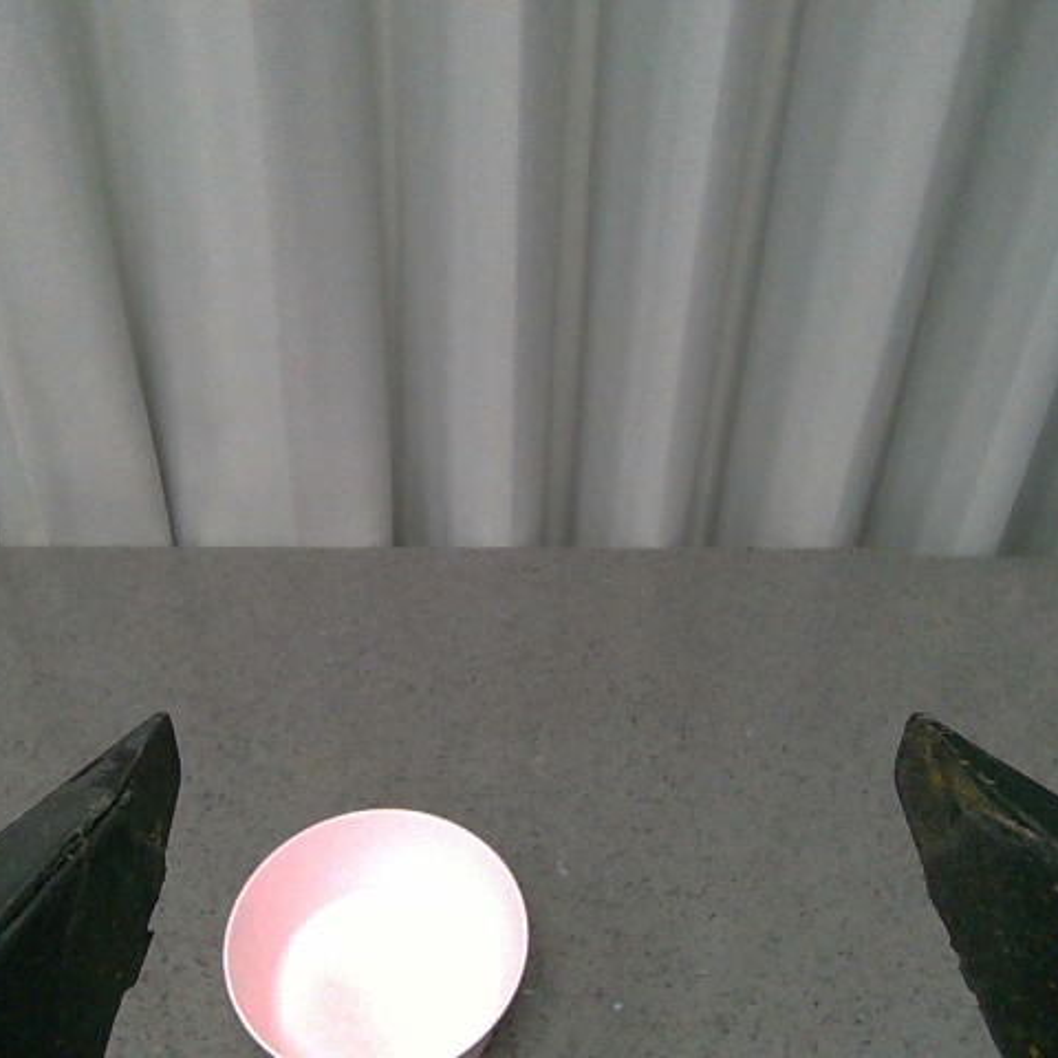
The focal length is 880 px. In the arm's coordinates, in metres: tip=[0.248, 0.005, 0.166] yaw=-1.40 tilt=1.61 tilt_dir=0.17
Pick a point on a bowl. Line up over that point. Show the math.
Bowl: at (378, 933)
Spot straight below the gripper: below the picture
Gap right in the picture ≈ -0.048 m
Gap up in the picture ≈ 0.191 m
Picture right, in the arm's axes = (cos(yaw), sin(yaw)) = (cos(-1.40), sin(-1.40)) = (0.170, -0.985)
Picture up, in the arm's axes = (-sin(yaw), cos(yaw)) = (0.985, 0.170)
Move = gap right × picture right + gap up × picture up = -0.048 × (0.170, -0.985) + 0.191 × (0.985, 0.170) = (0.180, 0.080) m
Goal = tip + move = (0.248, 0.005) + (0.180, 0.080) = (0.428, 0.085) m
Distance to move = √(0.180² + 0.080²) = 0.197 m
Already lined up (within 0.02 m)? 0.197 ≥ 0.02, so no
